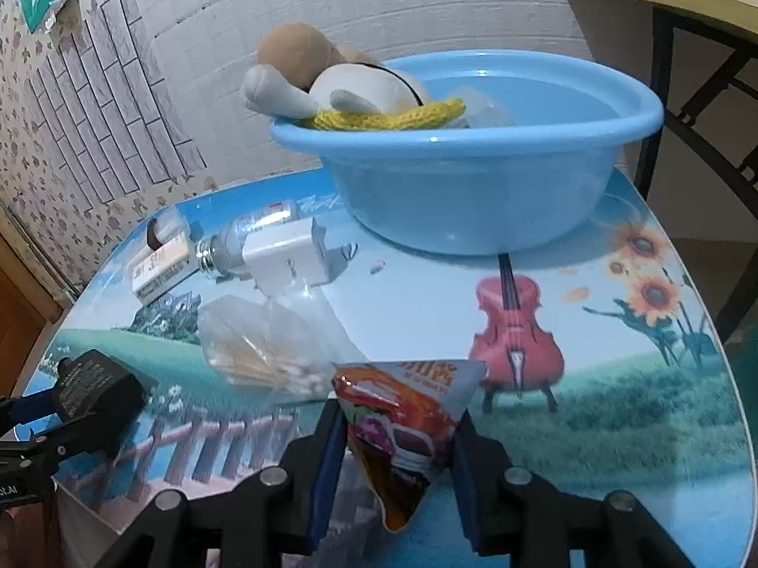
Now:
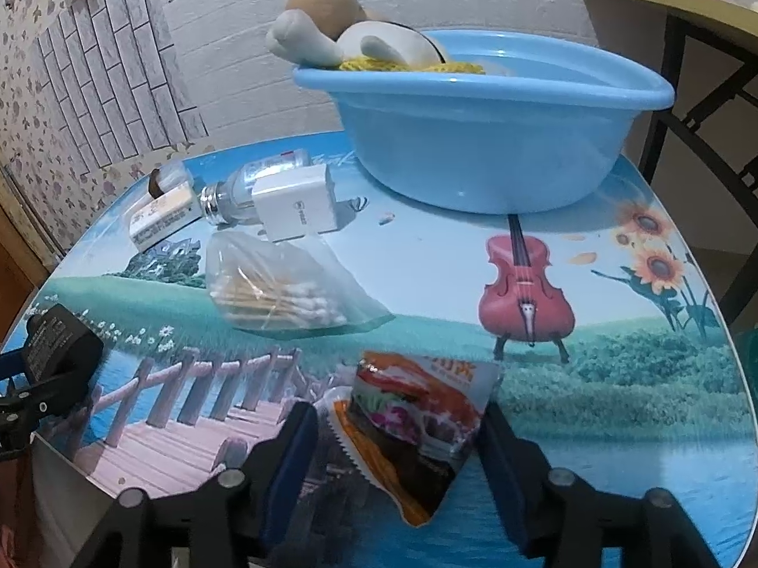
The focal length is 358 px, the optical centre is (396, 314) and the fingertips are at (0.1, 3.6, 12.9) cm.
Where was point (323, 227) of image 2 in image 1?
[315, 280]
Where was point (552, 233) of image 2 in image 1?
[543, 270]
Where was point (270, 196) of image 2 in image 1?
[260, 255]
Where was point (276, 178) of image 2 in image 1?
[265, 235]
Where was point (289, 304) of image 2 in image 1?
[283, 373]
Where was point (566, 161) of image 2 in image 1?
[555, 197]
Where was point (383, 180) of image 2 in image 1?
[372, 227]
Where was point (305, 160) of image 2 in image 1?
[293, 212]
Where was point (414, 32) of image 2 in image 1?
[389, 73]
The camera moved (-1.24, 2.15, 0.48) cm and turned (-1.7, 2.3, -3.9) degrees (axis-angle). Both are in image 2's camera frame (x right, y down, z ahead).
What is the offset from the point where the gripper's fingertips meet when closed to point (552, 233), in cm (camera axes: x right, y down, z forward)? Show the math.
In image 1: (543, 270)
Lens distortion: too large to triangulate
Estimated depth ≈ 19.2 cm
Right of the camera ≈ 9.1 cm
Down from the camera ≈ -4.8 cm
From the fingertips = (right, down, depth) − fingertips = (9.1, -4.8, 19.2) − (0.1, 3.6, 12.9) = (9.0, -8.4, 6.3) cm
Would closing now pinch that exact spot? no
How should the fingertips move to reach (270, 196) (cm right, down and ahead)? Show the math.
In image 1: (260, 255)
Lens distortion: too large to triangulate
Estimated depth ≈ 18.5 cm
Right of the camera ≈ -7.1 cm
Down from the camera ≈ -6.7 cm
From the fingertips = (right, down, depth) − fingertips = (-7.1, -6.7, 18.5) − (0.1, 3.6, 12.9) = (-7.2, -10.3, 5.6) cm
Would closing now pinch that exact spot? no
